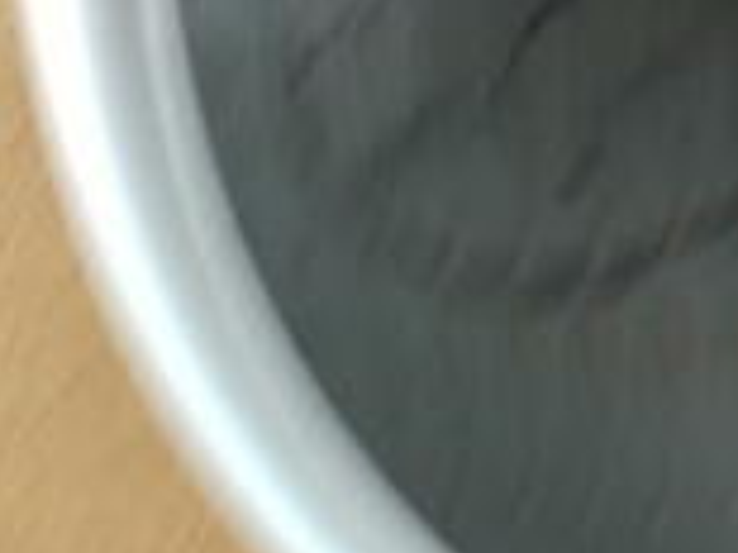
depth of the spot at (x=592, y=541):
0.22 m.
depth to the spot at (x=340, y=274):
0.21 m.
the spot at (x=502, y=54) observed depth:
0.19 m.
